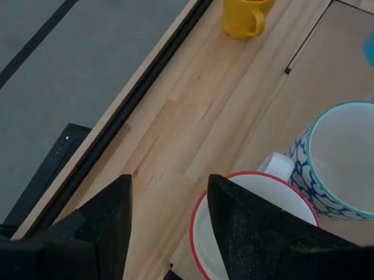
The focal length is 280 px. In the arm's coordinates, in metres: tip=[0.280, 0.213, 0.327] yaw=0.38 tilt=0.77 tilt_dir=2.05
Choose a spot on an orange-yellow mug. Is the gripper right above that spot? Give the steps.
Orange-yellow mug: at (250, 2)
Where the gripper would land: (180, 246)
Gap right in the picture: about 0.123 m
Gap up in the picture: about 0.338 m
Picture right, in the arm's axes = (cos(yaw), sin(yaw)) = (cos(0.38), sin(0.38)) = (0.929, 0.371)
Picture up, in the arm's axes = (-sin(yaw), cos(yaw)) = (-0.371, 0.929)
Move = gap right * picture right + gap up * picture up = 0.123 * (0.929, 0.371) + 0.338 * (-0.371, 0.929) = (-0.011, 0.360) m
Target = tip + move = (0.280, 0.213) + (-0.011, 0.360) = (0.269, 0.573) m
Distance to move = sqrt((-0.011)^2 + 0.360^2) = 0.360 m
Lined up (within 0.02 m)? 0.360 >= 0.02, so no
